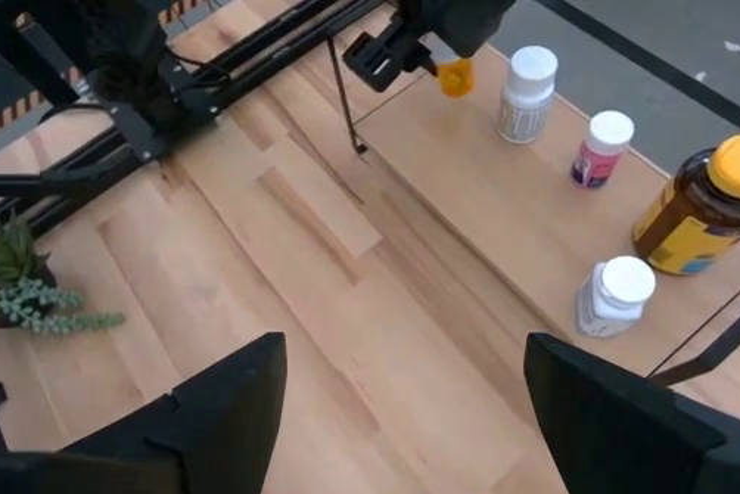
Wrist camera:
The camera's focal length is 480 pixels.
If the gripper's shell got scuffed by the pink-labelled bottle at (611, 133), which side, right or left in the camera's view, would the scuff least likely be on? left
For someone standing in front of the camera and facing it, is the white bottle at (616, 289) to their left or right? left
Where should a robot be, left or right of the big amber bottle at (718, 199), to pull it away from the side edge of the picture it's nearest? left
